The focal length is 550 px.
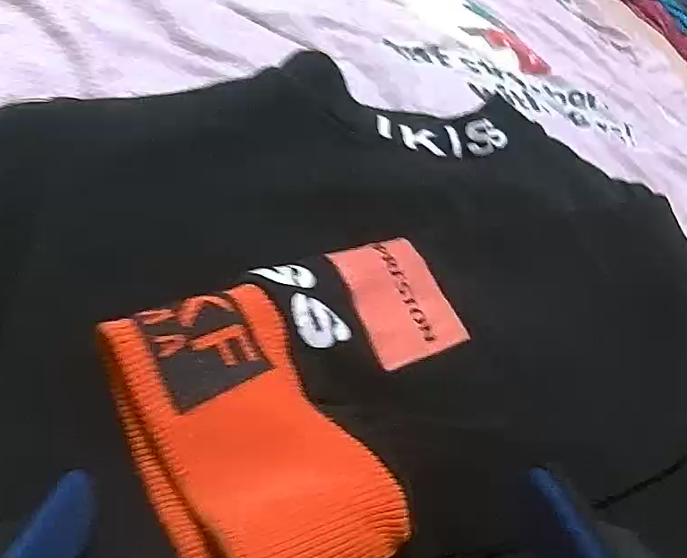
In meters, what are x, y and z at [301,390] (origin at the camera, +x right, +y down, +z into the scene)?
(-0.012, 0.031, 0.152)

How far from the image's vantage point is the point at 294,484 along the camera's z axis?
0.127m

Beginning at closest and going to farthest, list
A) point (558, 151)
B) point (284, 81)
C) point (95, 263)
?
1. point (95, 263)
2. point (284, 81)
3. point (558, 151)

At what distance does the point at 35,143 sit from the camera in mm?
161

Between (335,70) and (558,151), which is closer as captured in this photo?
(335,70)

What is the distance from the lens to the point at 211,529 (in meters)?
0.112

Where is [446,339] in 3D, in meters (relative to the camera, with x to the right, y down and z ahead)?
(0.037, 0.021, 0.193)

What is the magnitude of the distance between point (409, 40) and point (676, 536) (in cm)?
33.6

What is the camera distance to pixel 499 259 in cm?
23.3

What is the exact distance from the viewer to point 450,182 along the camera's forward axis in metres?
0.254

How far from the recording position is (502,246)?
0.240 meters

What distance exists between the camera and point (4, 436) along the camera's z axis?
10.6cm

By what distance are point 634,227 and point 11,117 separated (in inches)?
12.89

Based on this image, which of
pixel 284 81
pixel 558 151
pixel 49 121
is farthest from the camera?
pixel 558 151

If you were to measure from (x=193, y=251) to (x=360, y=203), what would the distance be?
7.7 centimetres

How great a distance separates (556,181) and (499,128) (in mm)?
46

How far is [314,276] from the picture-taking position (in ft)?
0.588

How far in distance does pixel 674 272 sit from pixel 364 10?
10.64 inches

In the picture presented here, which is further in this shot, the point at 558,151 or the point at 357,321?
the point at 558,151

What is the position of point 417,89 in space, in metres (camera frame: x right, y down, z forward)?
(0.046, -0.115, 0.318)

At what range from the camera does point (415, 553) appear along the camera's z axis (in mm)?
134

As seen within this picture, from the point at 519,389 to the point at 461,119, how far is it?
0.162 meters

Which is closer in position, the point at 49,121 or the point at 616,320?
the point at 49,121
